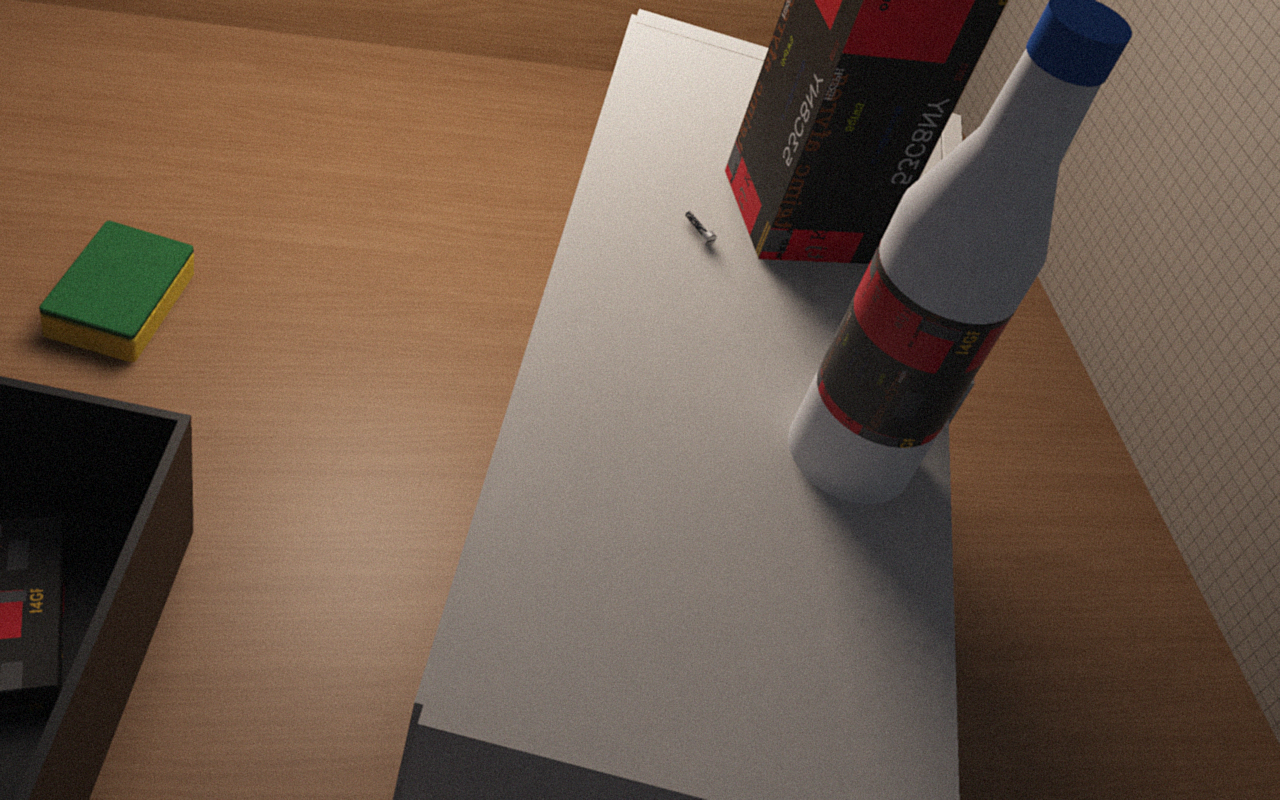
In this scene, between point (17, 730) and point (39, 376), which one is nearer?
point (17, 730)

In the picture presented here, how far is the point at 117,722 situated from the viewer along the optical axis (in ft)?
2.50

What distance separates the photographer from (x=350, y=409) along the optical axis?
97.1cm

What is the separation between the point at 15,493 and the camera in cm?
83.9

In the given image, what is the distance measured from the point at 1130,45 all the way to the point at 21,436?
98.0 centimetres

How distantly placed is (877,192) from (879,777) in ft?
1.00

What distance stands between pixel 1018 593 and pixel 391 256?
585 millimetres

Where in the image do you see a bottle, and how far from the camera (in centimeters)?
(952, 268), 47.8 centimeters

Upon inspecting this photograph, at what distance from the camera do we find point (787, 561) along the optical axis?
0.54 metres

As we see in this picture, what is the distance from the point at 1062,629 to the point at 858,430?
53.1 centimetres

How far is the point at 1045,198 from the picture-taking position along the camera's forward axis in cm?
46.8

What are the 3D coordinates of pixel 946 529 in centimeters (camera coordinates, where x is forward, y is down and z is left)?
(57.8, 5.8, -13.8)

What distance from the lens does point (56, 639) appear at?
0.76m

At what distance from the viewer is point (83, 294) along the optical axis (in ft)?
3.09

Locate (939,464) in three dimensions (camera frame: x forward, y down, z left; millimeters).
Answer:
(605, 30, -141)

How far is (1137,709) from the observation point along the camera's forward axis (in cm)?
95.7

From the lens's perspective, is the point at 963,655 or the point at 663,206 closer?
the point at 663,206

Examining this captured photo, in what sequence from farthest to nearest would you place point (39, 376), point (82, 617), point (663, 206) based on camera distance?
point (39, 376)
point (82, 617)
point (663, 206)
